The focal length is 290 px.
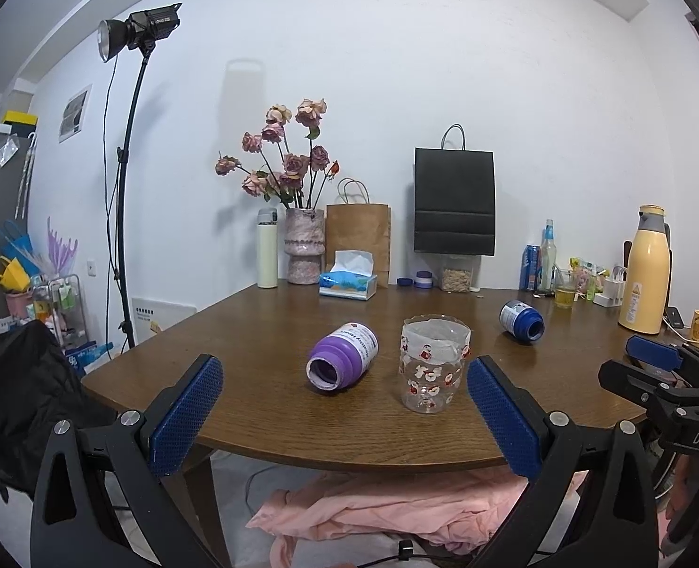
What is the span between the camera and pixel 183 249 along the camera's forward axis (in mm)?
1049

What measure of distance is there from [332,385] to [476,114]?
3.300 feet

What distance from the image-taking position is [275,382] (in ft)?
1.088

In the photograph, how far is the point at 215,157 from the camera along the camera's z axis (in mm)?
962

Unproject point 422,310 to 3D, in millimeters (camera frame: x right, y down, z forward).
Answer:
(173, 64, 674)

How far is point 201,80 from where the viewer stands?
2.943ft

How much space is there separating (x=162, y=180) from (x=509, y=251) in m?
1.421

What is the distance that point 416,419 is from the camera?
27.0cm

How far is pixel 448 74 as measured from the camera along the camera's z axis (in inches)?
31.92

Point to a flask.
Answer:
(644, 269)

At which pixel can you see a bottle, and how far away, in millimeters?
(343, 362), 303 millimeters

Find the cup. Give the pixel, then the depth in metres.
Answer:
(433, 364), 0.257 metres

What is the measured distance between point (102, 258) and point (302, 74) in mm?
1323

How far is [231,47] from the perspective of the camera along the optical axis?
2.811ft

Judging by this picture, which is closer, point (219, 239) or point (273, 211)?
point (273, 211)

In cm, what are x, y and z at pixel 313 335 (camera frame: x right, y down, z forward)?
(-6.2, 9.0, 49.3)

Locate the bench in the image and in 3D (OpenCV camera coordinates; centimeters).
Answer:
(261, 330), at (-15.7, 8.5, 49.9)

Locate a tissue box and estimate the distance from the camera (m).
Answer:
(348, 283), 0.740 m

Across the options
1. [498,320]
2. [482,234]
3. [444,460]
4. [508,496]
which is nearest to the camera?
[444,460]

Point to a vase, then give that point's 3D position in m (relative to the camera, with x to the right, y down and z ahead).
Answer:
(303, 246), at (-0.139, -0.115, 0.871)

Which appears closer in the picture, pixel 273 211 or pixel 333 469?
pixel 333 469

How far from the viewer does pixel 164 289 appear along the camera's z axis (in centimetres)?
109.6

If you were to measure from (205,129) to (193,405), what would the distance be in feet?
3.960
